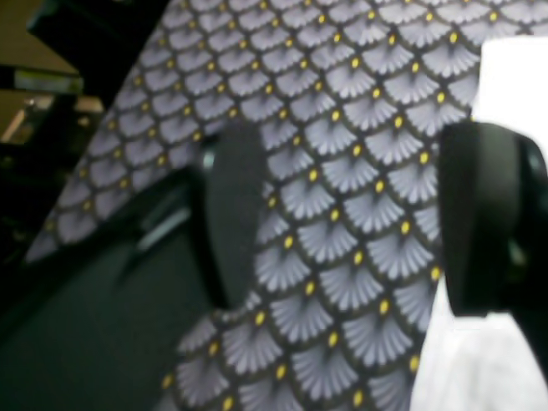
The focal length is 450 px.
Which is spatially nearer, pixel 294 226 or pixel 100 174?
pixel 294 226

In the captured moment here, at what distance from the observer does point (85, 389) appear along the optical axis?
0.069 meters

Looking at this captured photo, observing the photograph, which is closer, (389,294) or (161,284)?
(161,284)

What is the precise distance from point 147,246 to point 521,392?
0.519 ft

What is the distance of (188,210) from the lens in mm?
88

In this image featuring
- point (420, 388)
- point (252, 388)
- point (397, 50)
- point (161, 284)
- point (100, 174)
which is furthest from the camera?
point (100, 174)

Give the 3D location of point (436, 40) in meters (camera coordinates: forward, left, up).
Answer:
(0.259, -0.099, 0.101)

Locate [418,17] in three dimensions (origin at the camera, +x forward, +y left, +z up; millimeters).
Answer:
(274, -92, 121)

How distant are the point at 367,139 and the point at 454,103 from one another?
0.052m

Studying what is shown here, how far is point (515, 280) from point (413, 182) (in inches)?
5.86

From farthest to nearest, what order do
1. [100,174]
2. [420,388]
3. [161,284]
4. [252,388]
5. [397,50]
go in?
[100,174] > [397,50] > [252,388] > [420,388] > [161,284]

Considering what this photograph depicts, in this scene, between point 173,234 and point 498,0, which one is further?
point 498,0

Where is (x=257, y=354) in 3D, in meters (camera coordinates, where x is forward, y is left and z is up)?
(0.223, 0.006, -0.070)

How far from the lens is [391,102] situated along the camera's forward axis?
25.4 centimetres

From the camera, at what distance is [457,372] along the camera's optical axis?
0.179 metres

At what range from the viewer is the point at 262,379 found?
217 millimetres

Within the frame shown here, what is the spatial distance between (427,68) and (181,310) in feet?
0.721

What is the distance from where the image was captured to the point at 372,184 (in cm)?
23.5

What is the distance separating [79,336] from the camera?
0.224ft

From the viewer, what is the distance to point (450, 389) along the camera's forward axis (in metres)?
0.178

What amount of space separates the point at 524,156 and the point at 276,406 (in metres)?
0.169

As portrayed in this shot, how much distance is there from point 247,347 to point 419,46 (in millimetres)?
196

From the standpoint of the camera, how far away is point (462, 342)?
183 mm
